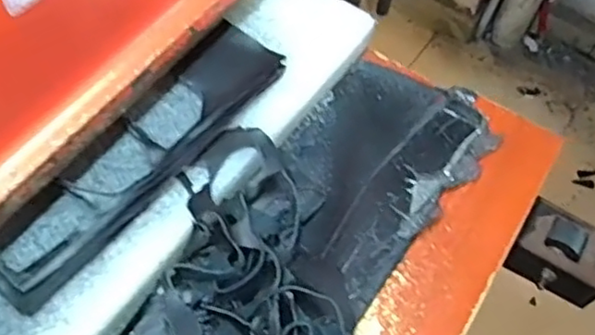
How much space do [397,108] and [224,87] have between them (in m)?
0.168

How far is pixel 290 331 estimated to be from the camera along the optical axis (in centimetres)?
47.3

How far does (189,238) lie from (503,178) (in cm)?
27.6

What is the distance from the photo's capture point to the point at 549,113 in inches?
78.64

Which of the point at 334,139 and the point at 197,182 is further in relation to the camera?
the point at 334,139

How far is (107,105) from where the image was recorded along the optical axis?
492 mm

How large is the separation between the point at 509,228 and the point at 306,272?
178mm

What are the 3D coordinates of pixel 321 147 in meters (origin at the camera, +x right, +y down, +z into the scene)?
(0.022, -0.018, 0.592)

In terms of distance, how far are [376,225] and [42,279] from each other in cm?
25.9

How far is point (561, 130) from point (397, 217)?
1627 mm

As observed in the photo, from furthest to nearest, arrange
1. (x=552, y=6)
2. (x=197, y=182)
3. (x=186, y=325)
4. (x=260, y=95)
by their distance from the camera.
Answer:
(x=552, y=6)
(x=260, y=95)
(x=197, y=182)
(x=186, y=325)

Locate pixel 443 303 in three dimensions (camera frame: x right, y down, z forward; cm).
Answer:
(11.5, 10.8, 50.4)

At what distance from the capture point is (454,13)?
6.676 ft

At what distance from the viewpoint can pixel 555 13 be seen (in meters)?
2.000

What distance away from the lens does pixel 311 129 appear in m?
0.604

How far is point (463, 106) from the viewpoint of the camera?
0.602 metres

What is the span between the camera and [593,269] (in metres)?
0.574

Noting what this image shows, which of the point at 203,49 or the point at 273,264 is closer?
the point at 273,264

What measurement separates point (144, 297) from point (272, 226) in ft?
0.372

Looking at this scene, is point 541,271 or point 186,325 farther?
point 541,271

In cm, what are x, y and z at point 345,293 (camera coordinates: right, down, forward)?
(3.7, 9.8, 49.8)

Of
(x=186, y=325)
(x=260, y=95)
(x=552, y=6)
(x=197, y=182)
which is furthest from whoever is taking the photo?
(x=552, y=6)

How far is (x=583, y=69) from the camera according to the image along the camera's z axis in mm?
2023
